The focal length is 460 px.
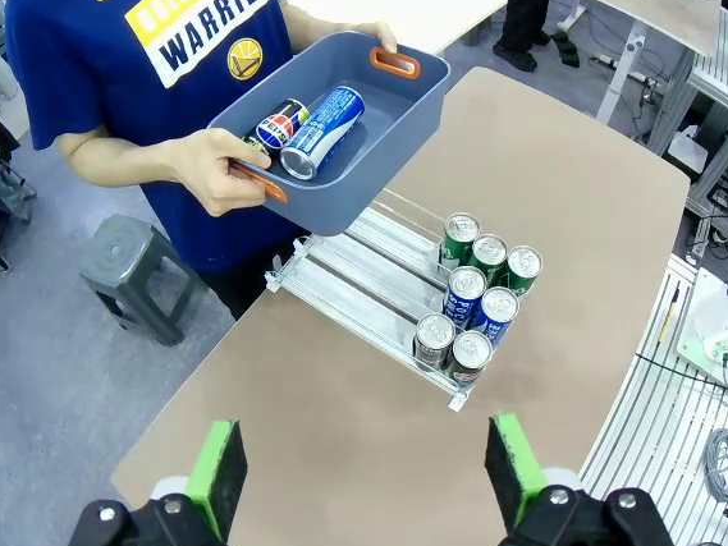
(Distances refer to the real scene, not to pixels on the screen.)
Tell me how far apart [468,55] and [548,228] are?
204.1 centimetres

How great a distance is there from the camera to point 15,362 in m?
1.628

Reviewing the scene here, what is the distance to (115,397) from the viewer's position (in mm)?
1569

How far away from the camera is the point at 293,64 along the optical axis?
21.76 inches

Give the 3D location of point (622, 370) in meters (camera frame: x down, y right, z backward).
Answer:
(0.162, 0.435, -0.682)

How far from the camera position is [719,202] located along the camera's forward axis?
1667mm

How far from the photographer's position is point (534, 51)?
2477 mm

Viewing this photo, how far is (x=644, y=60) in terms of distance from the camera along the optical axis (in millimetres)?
2461

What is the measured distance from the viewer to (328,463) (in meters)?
0.642

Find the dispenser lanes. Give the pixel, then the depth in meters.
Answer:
(352, 271), 0.783 meters

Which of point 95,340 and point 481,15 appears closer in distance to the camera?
point 481,15

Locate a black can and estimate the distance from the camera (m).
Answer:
(283, 122), 0.540 m

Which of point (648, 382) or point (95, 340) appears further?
point (95, 340)

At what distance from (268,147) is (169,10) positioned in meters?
0.215

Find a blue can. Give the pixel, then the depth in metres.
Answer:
(323, 111), 0.544 metres

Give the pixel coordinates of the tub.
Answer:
[419,92]

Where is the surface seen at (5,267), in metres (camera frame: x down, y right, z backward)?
(-0.035, -1.799, -1.822)

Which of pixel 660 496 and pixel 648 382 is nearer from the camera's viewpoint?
pixel 660 496

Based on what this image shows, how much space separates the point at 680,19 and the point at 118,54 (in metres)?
1.769

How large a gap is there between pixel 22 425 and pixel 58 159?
1.535 meters

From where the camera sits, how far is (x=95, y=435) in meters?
1.491
